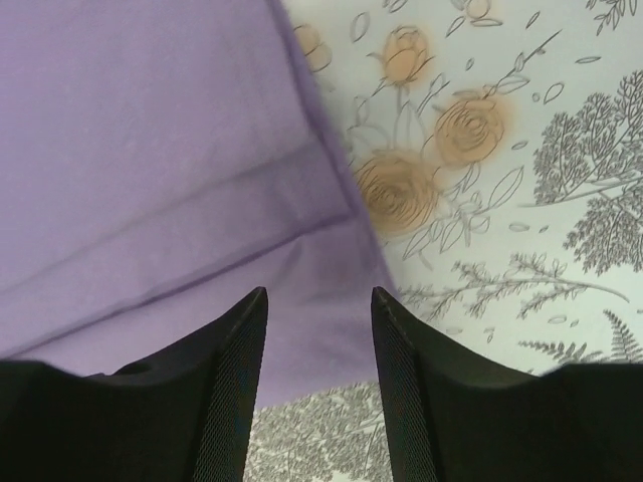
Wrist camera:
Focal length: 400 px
### Depth of the spot at pixel (x=27, y=208) from the viewer?
Around 18.2 cm.

### What is the direct line distance between the spot at pixel (x=353, y=403) and the spot at pixel (x=117, y=225)?
Around 15.9 cm.

### At what distance from the camera does the spot at pixel (x=117, y=225) appear?
Around 18.3 cm.

### depth from camera for the spot at pixel (x=353, y=403)
Around 22.9 cm.

### The spot at pixel (x=495, y=103) is how far from the spot at pixel (x=27, y=208)?
Around 21.1 cm.

### Determine whether the spot at pixel (x=495, y=103) is located at a distance greater than 9 cm from the camera. True or false?
True.

### Please report the distance between the lens and the spot at pixel (x=149, y=363).
Around 7.9 cm.

